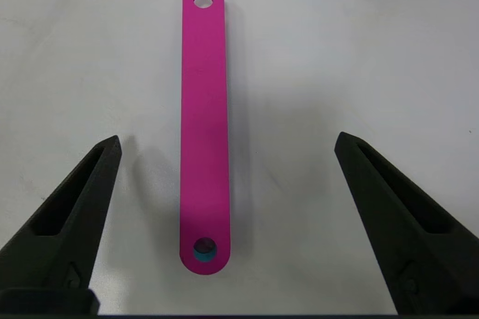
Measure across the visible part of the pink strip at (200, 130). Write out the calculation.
Actual size ≈ 2.0 cm
Edge pixels: (181, 130), (227, 130)
Size in the image = 227 - 181 = 46 px
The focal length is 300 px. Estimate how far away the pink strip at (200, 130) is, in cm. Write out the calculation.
Depth = focal length · actual size / size in the image = 300 · 2.0 / 46 = 13.0 cm
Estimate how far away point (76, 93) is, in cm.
14.6
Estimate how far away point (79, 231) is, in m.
0.087
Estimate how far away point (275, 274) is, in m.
0.127
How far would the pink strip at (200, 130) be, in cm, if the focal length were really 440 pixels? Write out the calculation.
Depth = focal length · actual size / size in the image = 440 · 2.0 / 46 = 19.1 cm
